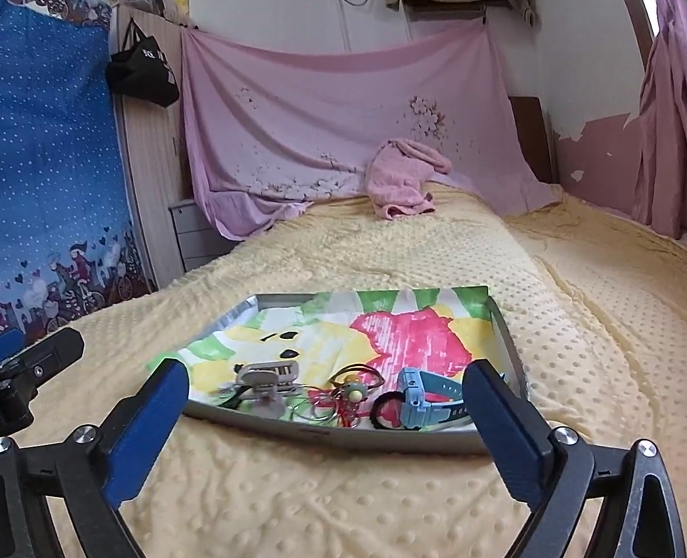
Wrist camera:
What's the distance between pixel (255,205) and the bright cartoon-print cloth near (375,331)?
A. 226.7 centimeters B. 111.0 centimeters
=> B
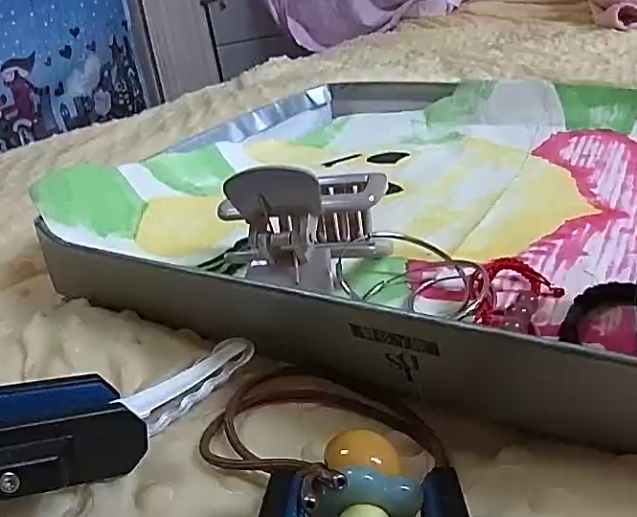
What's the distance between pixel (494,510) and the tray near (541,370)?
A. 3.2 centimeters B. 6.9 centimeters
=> A
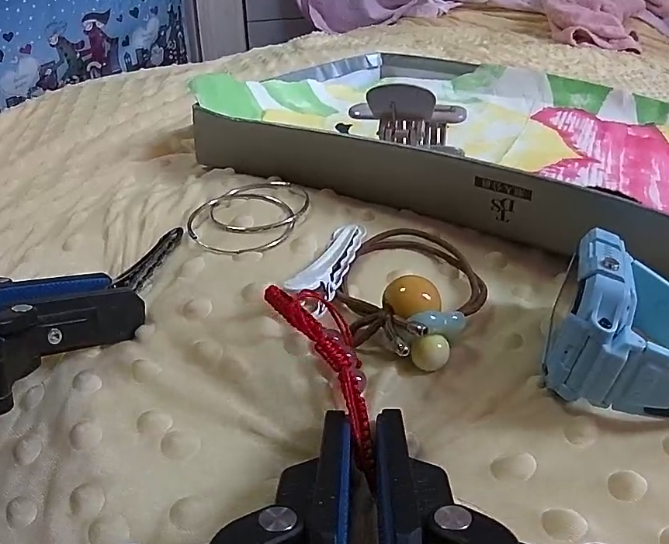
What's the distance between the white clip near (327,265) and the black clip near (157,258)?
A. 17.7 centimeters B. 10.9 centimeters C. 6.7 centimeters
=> C
